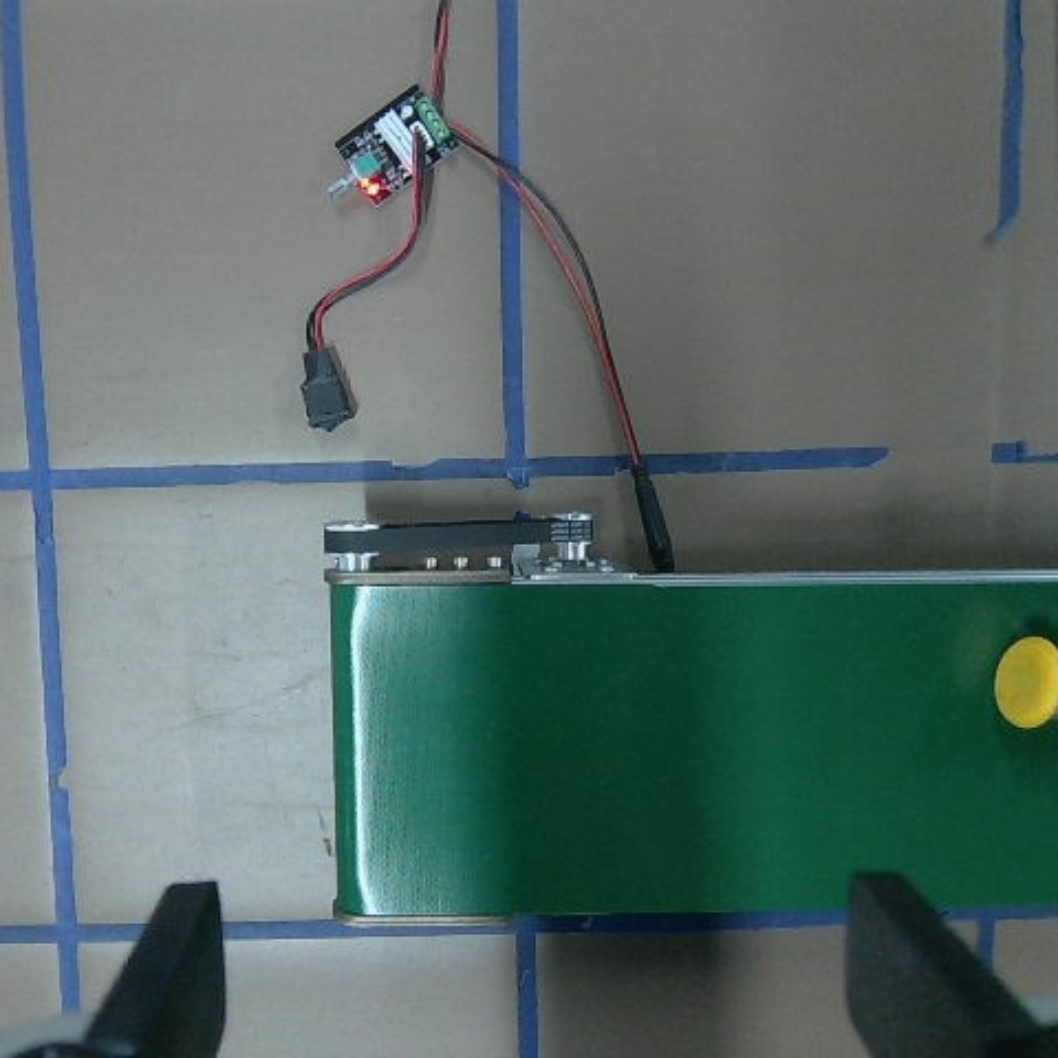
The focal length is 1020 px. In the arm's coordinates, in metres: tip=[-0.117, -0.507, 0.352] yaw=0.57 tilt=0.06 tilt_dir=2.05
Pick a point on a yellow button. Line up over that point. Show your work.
Yellow button: pixel (1030, 677)
Where the gripper would land: (477, 630)
Gap right in the picture ≈ 0.235 m
Gap up in the picture ≈ -0.026 m
Picture right, in the arm's axes = (cos(yaw), sin(yaw)) = (cos(0.57), sin(0.57)) = (0.842, 0.540)
Picture up, in the arm's axes = (-sin(yaw), cos(yaw)) = (-0.540, 0.842)
Move = gap right · picture right + gap up · picture up = 0.235 · (0.842, 0.540) + (-0.026) · (-0.540, 0.842) = (0.212, 0.105) m
Target = tip + move = (-0.117, -0.507) + (0.212, 0.105) = (0.095, -0.402) m
Distance to move = √(0.212² + 0.105²) = 0.237 m
Lined up already (within 0.02 m)? 0.237 ≥ 0.02, so no
